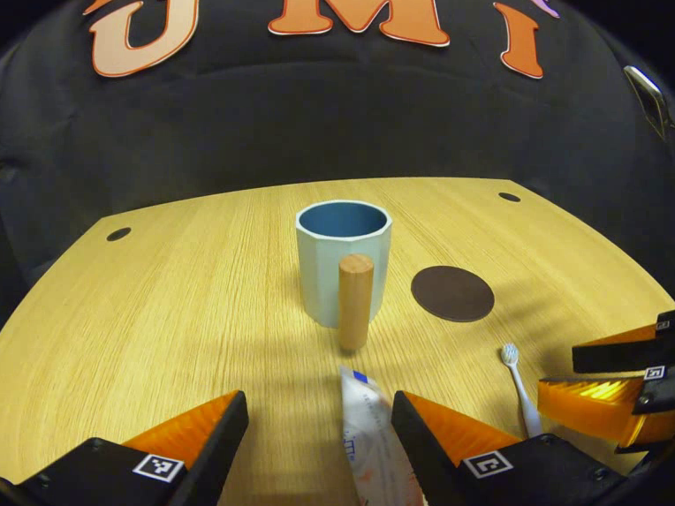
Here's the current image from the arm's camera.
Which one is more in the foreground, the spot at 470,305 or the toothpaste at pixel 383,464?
The toothpaste at pixel 383,464

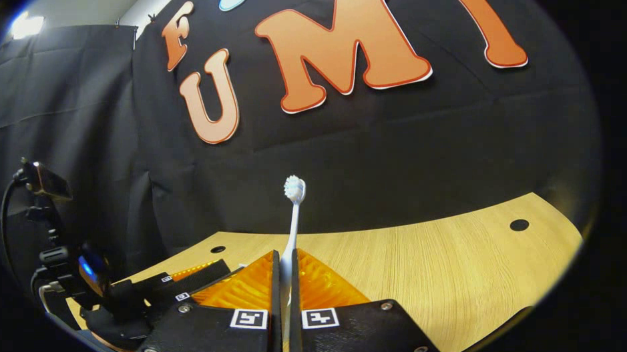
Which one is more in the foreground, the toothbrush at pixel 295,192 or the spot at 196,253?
The toothbrush at pixel 295,192

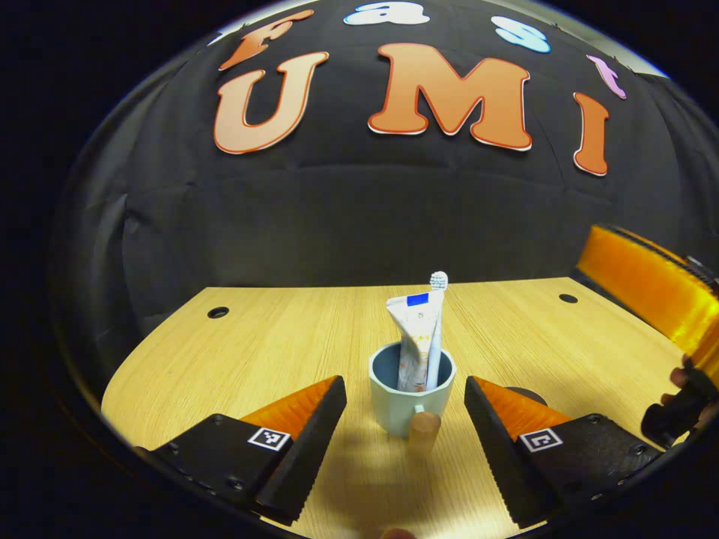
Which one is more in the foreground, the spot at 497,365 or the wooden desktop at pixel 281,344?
The spot at 497,365

